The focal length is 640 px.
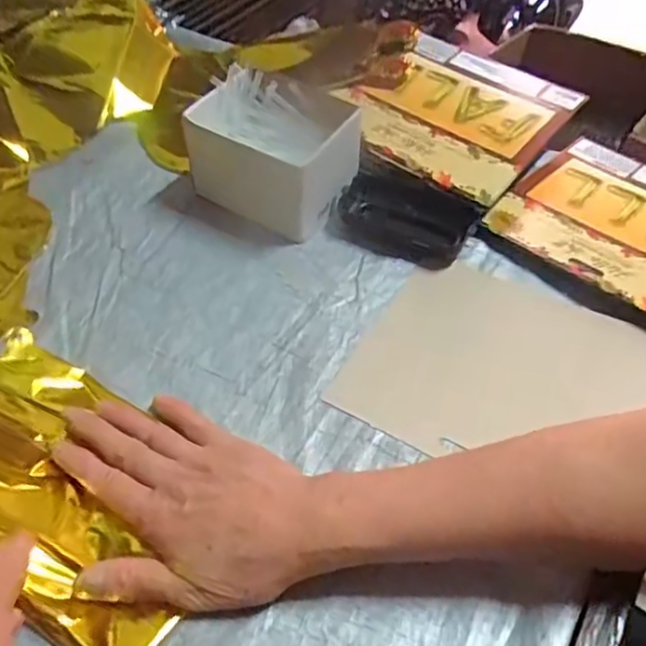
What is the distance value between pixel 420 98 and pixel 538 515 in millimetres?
406

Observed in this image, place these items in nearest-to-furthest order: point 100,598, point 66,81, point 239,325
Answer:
point 100,598
point 239,325
point 66,81

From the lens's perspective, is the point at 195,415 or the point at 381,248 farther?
the point at 381,248

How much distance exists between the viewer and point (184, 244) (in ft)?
1.74

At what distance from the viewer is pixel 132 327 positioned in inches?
18.66

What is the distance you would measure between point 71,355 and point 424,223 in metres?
0.29

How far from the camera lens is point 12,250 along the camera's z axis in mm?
530

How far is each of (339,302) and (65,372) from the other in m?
0.20

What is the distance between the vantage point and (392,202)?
0.54m

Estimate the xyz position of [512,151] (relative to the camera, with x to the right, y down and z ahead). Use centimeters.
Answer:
(15.7, -14.3, 53.3)

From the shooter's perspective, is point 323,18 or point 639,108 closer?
point 323,18

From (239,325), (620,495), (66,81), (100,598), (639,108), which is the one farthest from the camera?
(639,108)

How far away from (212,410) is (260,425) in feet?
0.11

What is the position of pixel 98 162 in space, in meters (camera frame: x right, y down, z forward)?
(-0.209, -0.149, 0.597)

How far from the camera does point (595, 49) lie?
1420mm

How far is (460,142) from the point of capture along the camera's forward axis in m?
0.54

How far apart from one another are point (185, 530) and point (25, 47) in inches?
21.91

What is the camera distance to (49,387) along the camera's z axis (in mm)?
423

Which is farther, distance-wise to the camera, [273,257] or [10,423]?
[273,257]

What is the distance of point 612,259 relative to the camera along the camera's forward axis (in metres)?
0.49

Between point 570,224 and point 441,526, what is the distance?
305 millimetres

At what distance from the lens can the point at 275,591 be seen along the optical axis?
33.2 cm

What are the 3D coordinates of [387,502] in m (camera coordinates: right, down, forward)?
(0.032, 0.089, 0.319)
